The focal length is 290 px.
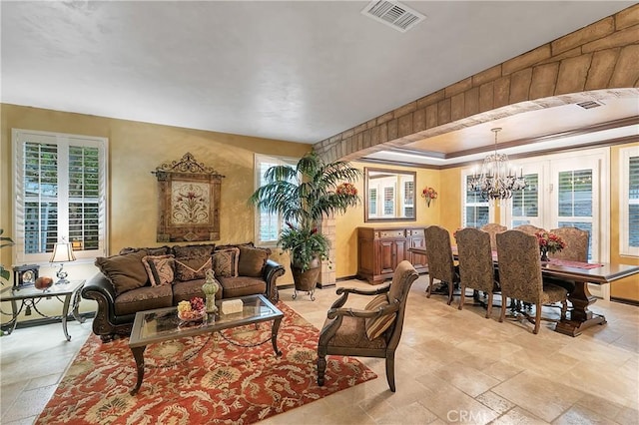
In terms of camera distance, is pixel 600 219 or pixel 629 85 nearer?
pixel 629 85

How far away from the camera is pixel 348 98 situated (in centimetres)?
320

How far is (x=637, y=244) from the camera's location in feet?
13.9

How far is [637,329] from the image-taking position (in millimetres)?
3330

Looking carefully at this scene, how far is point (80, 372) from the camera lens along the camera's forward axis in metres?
2.46

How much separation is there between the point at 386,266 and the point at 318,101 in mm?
3584

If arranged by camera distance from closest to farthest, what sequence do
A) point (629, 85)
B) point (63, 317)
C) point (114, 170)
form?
1. point (629, 85)
2. point (63, 317)
3. point (114, 170)

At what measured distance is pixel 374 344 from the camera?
2213mm

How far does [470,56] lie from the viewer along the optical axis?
7.66 feet

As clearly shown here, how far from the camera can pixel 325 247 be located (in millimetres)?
4543

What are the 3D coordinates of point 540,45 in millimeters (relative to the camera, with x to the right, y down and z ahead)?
(1671, -1264, 2160)

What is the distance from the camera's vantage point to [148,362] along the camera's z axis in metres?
2.62

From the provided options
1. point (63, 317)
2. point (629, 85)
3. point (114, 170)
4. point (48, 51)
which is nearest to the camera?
point (629, 85)

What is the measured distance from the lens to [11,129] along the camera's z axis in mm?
3404

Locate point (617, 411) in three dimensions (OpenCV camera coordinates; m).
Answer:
(2.07, 1.38, 1.99)

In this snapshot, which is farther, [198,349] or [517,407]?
[198,349]

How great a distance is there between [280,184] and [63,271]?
2973mm

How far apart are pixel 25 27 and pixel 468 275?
5.05 metres

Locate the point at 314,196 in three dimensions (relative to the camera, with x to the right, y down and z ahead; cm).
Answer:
(-9, -27, 468)

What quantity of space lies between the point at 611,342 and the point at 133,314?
201 inches

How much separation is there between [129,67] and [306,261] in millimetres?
3099

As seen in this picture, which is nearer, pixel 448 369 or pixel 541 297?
pixel 448 369

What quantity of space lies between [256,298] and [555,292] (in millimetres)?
3451
